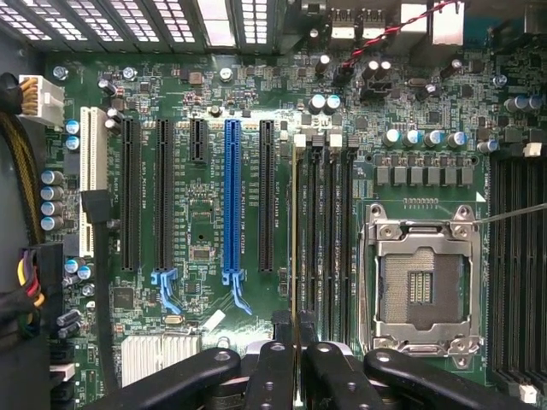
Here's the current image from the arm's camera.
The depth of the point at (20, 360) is 16.1 cm.
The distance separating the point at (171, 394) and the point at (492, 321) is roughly 20.9 cm.
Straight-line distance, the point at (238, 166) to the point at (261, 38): 7.2 cm.
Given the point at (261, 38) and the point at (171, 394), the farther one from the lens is the point at (261, 38).
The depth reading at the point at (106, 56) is 20.4 cm.
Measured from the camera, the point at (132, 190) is 20.0 cm away.
